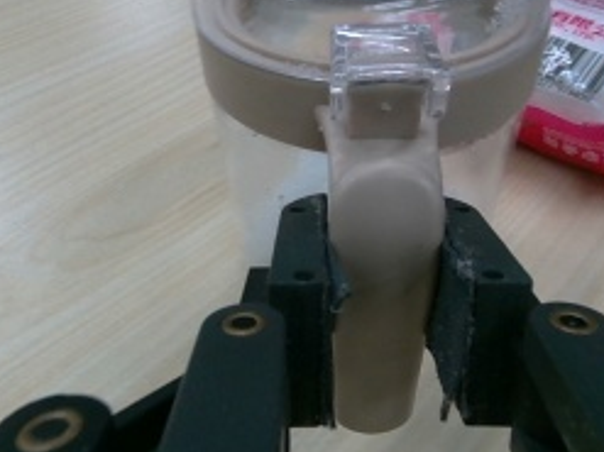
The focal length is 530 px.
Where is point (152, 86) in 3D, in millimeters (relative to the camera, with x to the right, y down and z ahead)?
(-74, -69, 265)

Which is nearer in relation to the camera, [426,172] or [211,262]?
[426,172]

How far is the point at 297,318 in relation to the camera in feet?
0.25

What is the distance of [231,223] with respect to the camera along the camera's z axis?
19.7cm

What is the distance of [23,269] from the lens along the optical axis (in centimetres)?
18.7

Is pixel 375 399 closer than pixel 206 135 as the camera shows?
Yes

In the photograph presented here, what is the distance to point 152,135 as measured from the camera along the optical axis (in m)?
0.24

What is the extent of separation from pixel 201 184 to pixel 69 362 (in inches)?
3.21

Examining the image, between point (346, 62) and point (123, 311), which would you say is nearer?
point (346, 62)

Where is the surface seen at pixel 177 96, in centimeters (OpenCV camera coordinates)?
(-6.0, -6.3, 25.8)

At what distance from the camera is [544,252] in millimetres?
180

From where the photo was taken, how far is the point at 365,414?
9.7cm

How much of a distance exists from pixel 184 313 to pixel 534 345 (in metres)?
0.12

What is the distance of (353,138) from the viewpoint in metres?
0.08

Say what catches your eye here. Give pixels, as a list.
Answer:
- clear plastic jar [353,91]

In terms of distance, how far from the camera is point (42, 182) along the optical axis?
0.22 m

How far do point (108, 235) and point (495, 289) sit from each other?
0.516ft

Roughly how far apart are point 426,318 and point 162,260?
0.397ft
